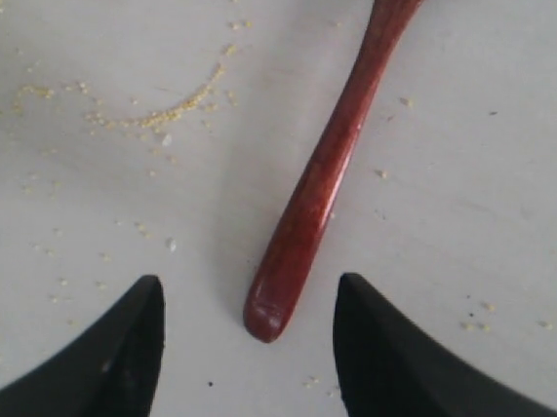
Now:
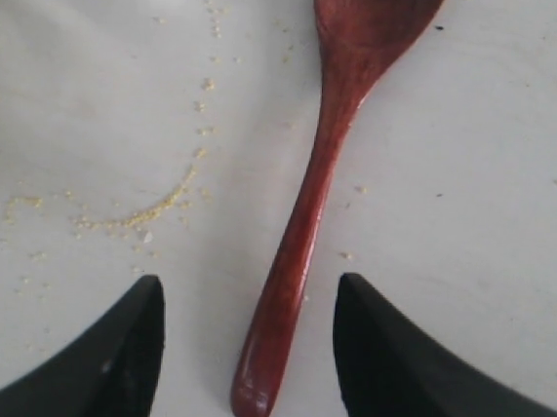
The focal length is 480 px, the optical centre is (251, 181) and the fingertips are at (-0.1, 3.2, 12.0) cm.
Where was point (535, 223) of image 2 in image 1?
out of view
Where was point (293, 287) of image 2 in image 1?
[322, 201]
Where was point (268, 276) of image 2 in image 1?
[295, 191]
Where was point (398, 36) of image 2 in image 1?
out of view
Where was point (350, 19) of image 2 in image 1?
out of view
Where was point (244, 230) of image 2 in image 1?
[272, 140]
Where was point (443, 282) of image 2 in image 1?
[485, 208]
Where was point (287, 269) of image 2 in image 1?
[317, 183]
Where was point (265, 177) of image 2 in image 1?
[301, 83]
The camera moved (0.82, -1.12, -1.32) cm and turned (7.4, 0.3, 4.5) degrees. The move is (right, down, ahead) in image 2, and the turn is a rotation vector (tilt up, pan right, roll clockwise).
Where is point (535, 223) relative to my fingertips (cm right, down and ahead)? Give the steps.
In image 1: out of view, so can't triangulate
Estimated depth ≈ 15.1 cm
Right of the camera = (x - centre x) × depth / focal length = (535 - 251) × 15.1 / 480 = 8.9 cm
Down from the camera = (y - centre y) × depth / focal length = (223 - 181) × 15.1 / 480 = 1.3 cm
Offset = (right, down, depth) - fingertips = (8.9, 1.3, 15.1) - (-0.1, 3.2, 12.0) = (9.0, -1.9, 3.1) cm
Would the fingertips close on that exact spot? no
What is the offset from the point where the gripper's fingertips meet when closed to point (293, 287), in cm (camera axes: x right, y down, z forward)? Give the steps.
In image 1: (322, 201)
Lens distortion: small
With the camera's turn undone = (322, 201) rotated by (-7.4, -0.3, -4.5) degrees = (324, 258)
Shift in x = 324 - 293 = 31 px
Pixels from centre = 324 - 251 = 73 px
Depth = (focal length × move right - pixels from centre × move ahead) / shift = (480 × 0.82 - 73 × (-1.32)) / 31 = (393.6 - (-96.36)) / 31 = 489.96 / 31 = 15.8 cm
Right of the camera = (x - centre x) × depth / focal length = (293 - 251) × 15.8 / 480 = 1.4 cm
Down from the camera = (y - centre y) × depth / focal length = (287 - 181) × 15.8 / 480 = 3.5 cm
Offset = (right, down, depth) - fingertips = (1.4, 3.5, 15.8) - (-0.1, 3.2, 12.0) = (1.5, 0.3, 3.8) cm
Would the fingertips close on that exact spot? no
